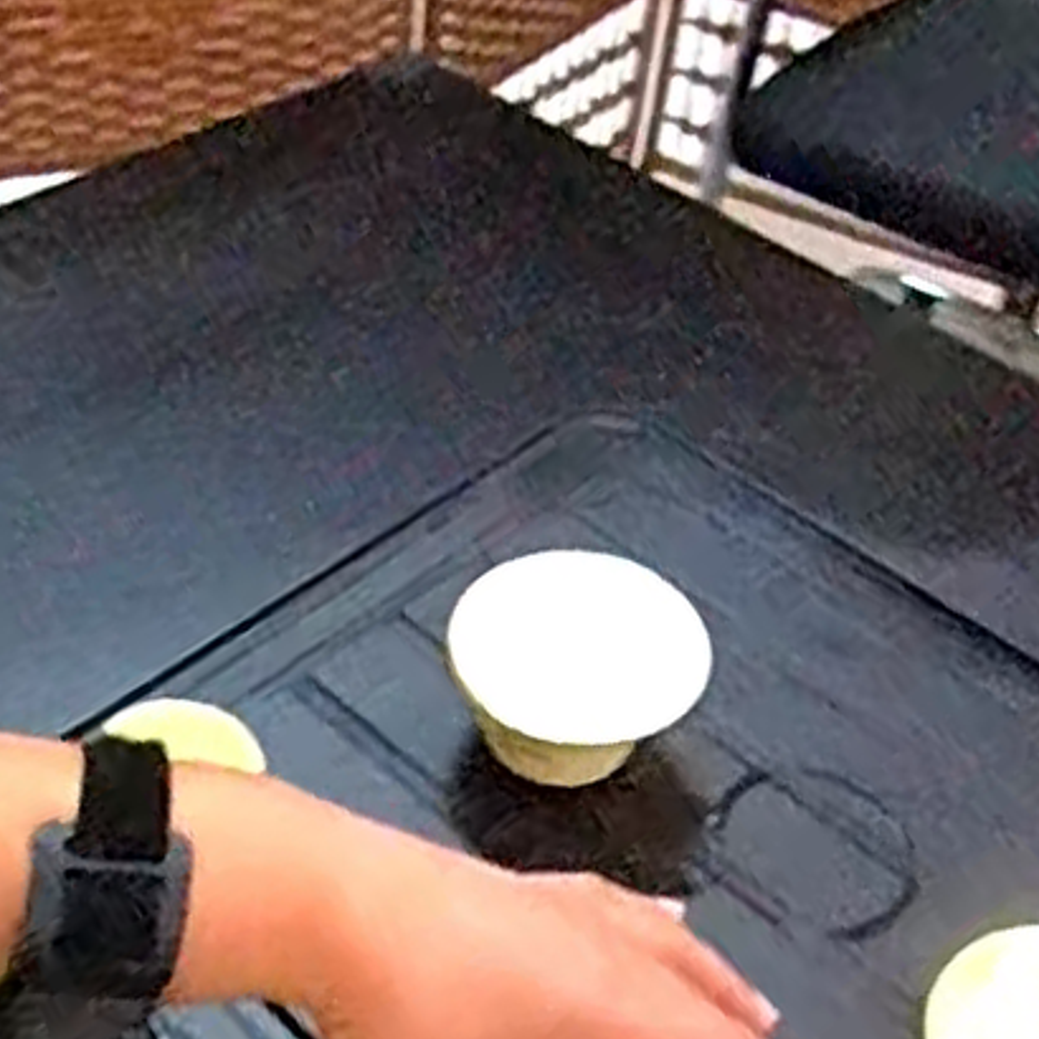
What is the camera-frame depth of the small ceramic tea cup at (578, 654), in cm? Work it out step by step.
Edge pixels: (446, 661), (713, 661)
Real size across the line of sight ~ 9.9 cm
Size in pixels = 713 - 446 = 267 px
Focal length ~ 1540 px
Distance = focal length * real size / size in pixels = 1540 * 9.9 / 267 = 57.1 cm
